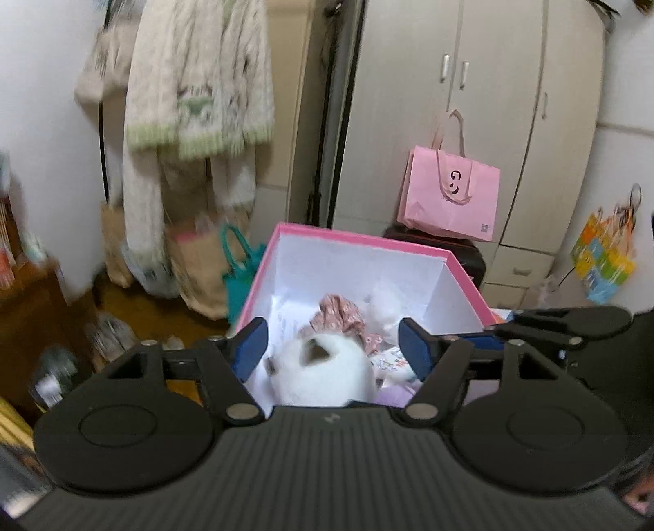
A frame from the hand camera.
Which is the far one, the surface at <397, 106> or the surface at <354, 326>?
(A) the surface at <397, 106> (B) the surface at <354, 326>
A
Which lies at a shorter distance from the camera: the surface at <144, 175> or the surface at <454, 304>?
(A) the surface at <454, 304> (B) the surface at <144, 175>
A
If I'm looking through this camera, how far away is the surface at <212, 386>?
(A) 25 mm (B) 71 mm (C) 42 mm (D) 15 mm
B
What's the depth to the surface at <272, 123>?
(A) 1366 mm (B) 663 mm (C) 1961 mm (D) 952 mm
D
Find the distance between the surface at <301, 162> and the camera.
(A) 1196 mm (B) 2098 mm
A
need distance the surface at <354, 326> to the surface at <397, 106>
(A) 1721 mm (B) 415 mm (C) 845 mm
C
